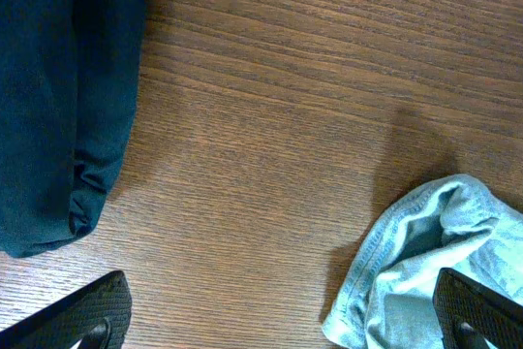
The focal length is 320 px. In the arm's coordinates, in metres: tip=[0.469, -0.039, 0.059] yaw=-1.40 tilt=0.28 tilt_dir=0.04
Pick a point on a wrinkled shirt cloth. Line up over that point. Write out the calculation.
Wrinkled shirt cloth: pixel (448, 227)
Where the gripper would land: (278, 216)
Offset right in the image ≈ 0.084 m
Offset up in the image ≈ -0.002 m
Image right, in the arm's axes = (cos(yaw), sin(yaw)) = (cos(-1.40), sin(-1.40)) = (0.170, -0.985)
Image up, in the arm's axes = (-sin(yaw), cos(yaw)) = (0.985, 0.170)
Move = offset right * image right + offset up * image up = 0.084 * (0.170, -0.985) + (-0.002) * (0.985, 0.170) = (0.012, -0.083) m
Goal = tip + move = (0.469, -0.039) + (0.012, -0.083) = (0.481, -0.122) m
Distance to move = sqrt(0.012^2 + (-0.083)^2) = 0.084 m
Lined up already (within 0.02 m)? 0.084 >= 0.02, so no
